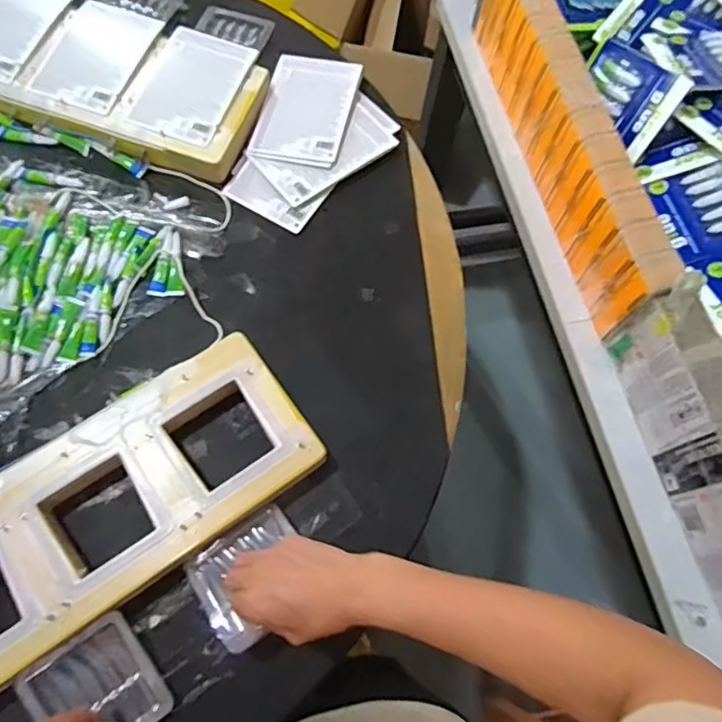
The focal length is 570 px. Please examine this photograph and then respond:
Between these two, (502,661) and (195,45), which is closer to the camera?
(502,661)

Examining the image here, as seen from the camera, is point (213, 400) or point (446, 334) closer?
point (213, 400)

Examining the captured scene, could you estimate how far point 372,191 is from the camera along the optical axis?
70.7 centimetres

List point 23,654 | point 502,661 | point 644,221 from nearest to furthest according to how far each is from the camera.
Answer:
1. point 502,661
2. point 23,654
3. point 644,221

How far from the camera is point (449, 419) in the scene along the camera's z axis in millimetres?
631

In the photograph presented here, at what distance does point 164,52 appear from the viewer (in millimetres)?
736

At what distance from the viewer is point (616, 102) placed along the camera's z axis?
2.252ft

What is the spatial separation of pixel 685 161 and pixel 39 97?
0.77 m

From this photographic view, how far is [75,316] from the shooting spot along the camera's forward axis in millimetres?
623

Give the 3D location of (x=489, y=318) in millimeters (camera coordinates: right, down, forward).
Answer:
(365, -120, 1636)

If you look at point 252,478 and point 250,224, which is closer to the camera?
point 252,478

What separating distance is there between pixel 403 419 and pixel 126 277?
35.9 centimetres

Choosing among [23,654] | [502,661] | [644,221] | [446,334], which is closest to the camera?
[502,661]

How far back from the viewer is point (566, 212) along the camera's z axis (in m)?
0.70

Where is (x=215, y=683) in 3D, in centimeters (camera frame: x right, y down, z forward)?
(-13.6, 30.0, 51.6)

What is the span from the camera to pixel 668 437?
595 millimetres

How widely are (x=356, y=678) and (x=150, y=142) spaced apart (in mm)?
697

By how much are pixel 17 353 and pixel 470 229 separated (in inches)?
43.38

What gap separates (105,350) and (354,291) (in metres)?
0.29

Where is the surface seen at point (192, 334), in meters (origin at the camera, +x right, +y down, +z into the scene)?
(-0.191, -0.030, 0.635)

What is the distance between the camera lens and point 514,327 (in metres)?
1.60

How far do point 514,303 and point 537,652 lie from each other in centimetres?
131.5

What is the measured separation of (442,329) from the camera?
679 millimetres
